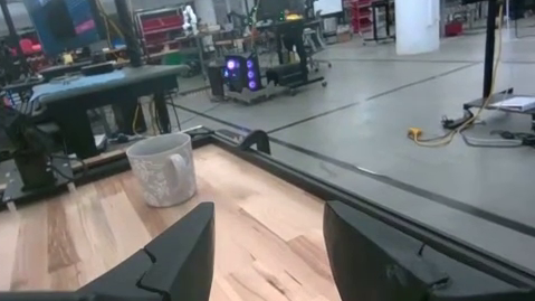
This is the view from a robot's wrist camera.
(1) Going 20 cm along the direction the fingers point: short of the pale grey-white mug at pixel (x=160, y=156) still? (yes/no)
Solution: yes
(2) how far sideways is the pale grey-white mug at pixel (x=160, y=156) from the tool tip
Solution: Just about 12.1 cm left.
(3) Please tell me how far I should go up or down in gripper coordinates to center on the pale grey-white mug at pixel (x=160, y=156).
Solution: It's 13.8 cm down.
